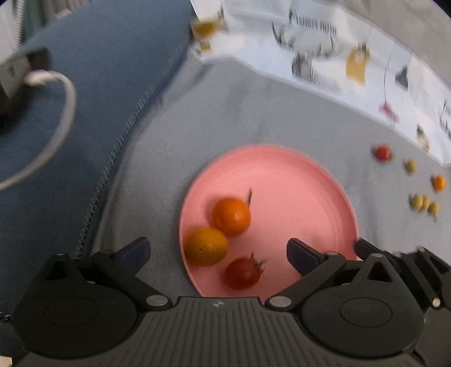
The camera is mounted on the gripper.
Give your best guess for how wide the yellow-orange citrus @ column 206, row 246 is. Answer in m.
roughly 0.04 m
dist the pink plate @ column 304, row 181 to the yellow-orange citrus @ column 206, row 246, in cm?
It's about 15 cm.
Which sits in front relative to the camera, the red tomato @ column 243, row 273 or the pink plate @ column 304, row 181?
That would be the red tomato.
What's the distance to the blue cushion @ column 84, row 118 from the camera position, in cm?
14 cm, roughly.
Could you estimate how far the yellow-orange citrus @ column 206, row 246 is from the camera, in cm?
Approximately 17 cm.
